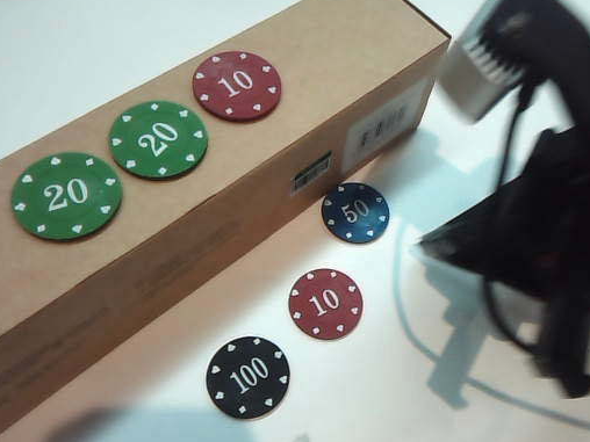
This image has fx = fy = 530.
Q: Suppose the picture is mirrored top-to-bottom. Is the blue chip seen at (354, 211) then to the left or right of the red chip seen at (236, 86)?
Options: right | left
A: right
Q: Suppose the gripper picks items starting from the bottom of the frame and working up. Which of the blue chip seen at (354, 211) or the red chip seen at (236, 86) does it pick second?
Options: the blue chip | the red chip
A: the red chip
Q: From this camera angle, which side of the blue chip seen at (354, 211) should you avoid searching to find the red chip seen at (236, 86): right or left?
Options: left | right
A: right
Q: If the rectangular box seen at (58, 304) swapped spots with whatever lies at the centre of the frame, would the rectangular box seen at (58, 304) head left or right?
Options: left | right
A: right
